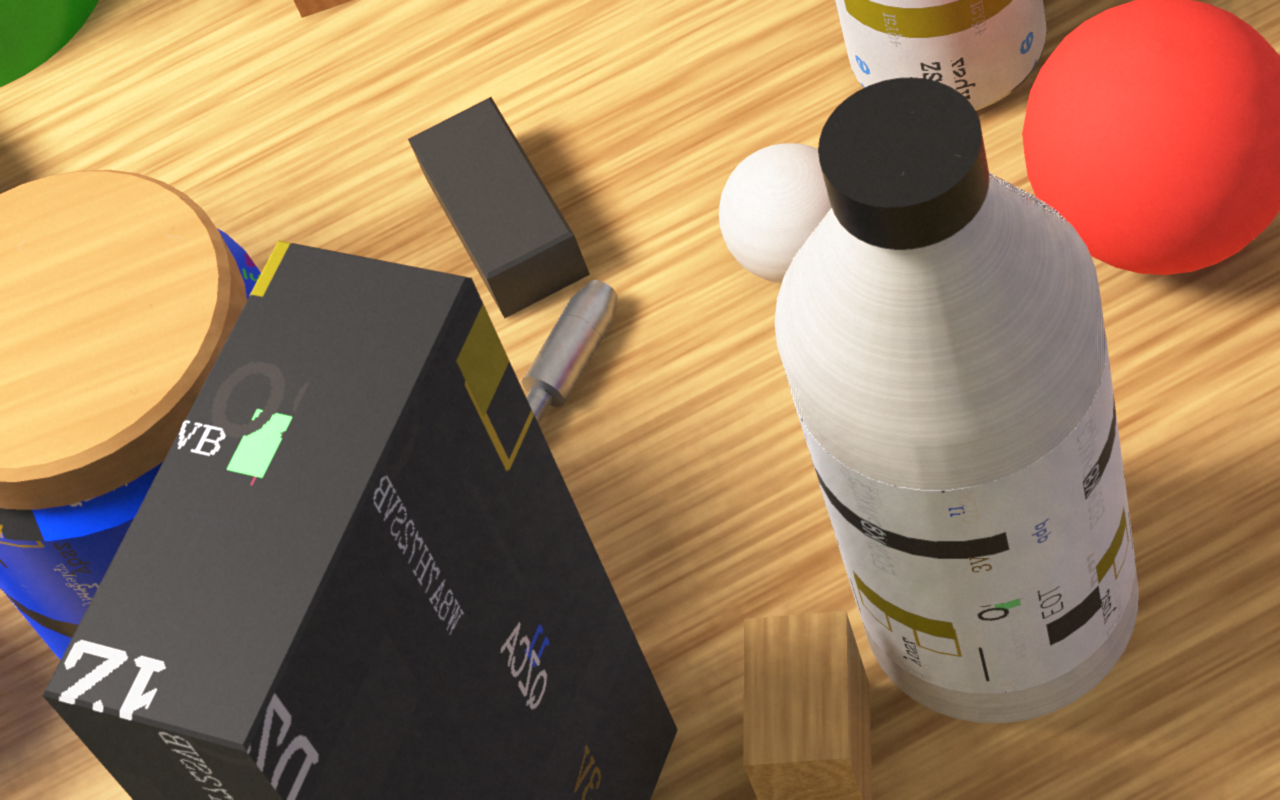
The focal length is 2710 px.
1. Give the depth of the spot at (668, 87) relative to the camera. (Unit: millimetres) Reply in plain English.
Somewhere near 741mm.
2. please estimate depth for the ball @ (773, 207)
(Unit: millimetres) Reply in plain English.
Depth: 669mm.
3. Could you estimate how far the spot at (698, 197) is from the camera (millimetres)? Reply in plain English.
About 718mm from the camera.
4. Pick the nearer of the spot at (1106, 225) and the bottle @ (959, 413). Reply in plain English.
The bottle @ (959, 413) sits closer.
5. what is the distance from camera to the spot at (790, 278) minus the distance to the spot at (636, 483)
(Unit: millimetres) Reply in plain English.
Around -135mm, I think.
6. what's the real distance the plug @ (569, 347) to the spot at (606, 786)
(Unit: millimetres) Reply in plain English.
Looks like 134mm.
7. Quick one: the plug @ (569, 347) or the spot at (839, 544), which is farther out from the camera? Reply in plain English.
I'd go with the plug @ (569, 347).
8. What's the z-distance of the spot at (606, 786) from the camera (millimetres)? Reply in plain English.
About 596mm.
